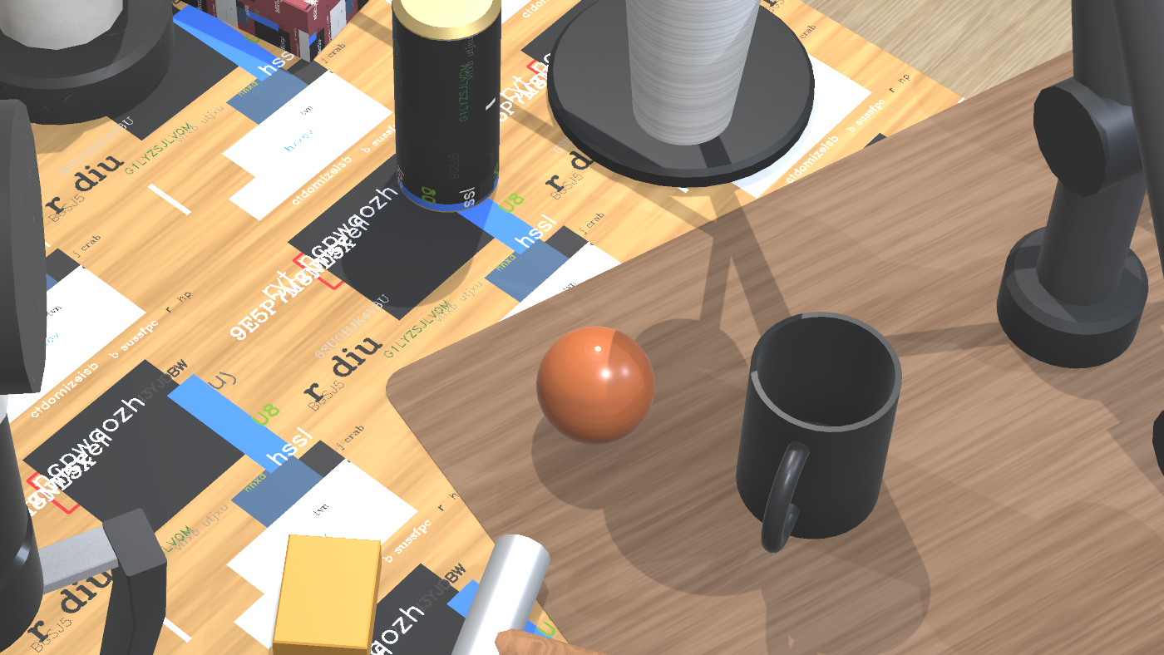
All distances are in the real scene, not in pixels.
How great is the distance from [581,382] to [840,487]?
0.130 m

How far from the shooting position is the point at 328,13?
147.9 cm

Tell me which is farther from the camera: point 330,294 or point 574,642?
point 330,294

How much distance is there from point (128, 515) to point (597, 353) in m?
0.337

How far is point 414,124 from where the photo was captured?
4.506ft

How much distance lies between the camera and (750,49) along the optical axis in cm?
148.4

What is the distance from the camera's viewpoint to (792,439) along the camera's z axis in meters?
1.248

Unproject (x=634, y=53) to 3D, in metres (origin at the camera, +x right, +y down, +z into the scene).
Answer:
(0.024, -0.125, 1.264)

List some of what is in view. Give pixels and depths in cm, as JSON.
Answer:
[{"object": "can", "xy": [446, 100], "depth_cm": 135.3}, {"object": "ball", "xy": [595, 385], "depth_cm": 129.2}]

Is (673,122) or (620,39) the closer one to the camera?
(673,122)

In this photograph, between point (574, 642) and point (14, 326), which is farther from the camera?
point (574, 642)

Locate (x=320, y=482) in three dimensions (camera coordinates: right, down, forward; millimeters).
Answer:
(-124, 74, 1315)

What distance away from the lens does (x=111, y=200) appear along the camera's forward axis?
4.661 ft

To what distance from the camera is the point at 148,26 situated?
145.0cm

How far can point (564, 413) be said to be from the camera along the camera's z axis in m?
1.300

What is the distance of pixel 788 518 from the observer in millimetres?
1281

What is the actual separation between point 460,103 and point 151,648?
404mm

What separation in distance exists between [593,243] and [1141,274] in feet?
0.902
